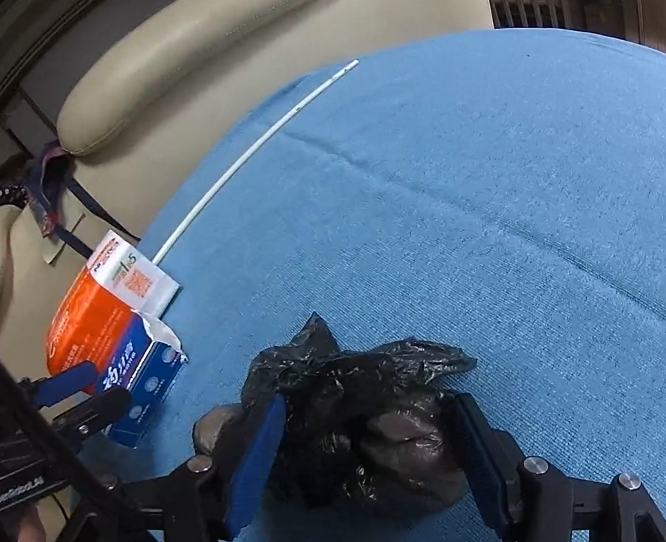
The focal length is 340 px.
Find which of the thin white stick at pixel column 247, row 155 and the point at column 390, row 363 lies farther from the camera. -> thin white stick at pixel column 247, row 155
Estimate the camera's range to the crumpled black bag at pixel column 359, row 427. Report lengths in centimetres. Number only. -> 10.5
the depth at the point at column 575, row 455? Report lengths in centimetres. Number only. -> 9.1
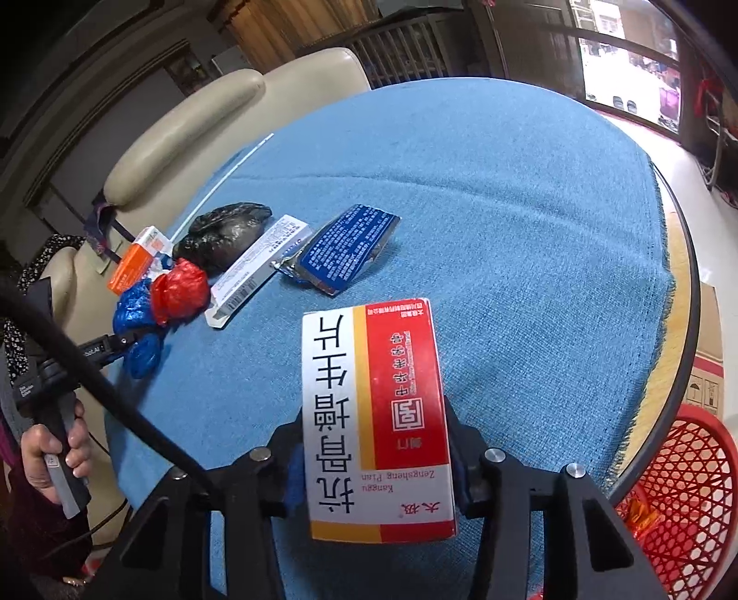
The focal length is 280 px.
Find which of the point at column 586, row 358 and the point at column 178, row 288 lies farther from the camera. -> point at column 178, row 288
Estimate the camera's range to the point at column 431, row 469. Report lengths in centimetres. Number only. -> 7.6
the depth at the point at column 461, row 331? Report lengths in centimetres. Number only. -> 14.2
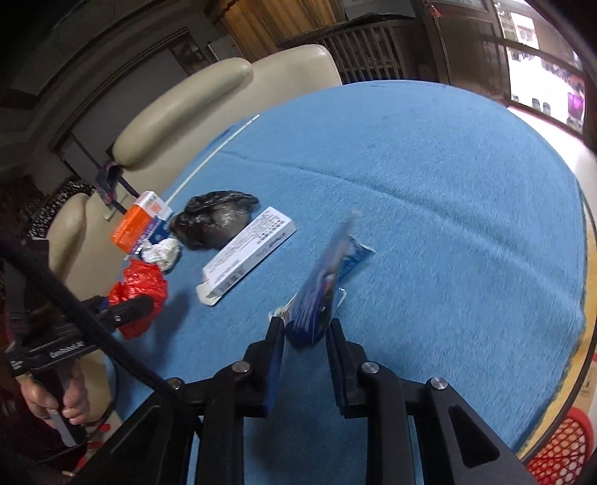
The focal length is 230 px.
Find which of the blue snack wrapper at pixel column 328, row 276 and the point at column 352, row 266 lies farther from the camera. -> point at column 352, row 266
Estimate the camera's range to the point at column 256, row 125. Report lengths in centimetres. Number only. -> 54.8
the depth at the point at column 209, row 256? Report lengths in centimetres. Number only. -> 27.1
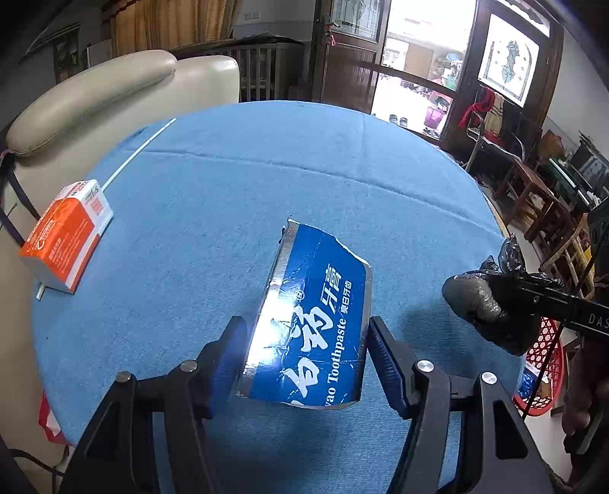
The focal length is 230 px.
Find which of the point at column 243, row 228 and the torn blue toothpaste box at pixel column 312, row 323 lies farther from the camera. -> point at column 243, row 228
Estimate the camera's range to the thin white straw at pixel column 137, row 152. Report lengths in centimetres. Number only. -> 36.9
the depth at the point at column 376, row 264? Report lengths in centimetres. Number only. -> 23.0
